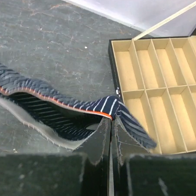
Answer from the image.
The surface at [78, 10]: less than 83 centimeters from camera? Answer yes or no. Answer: yes
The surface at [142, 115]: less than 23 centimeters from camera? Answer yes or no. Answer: no
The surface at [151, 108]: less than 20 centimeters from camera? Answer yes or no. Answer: no
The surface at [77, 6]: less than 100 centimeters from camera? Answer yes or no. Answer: yes
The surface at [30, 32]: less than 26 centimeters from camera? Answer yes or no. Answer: no
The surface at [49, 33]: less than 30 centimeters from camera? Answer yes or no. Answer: no
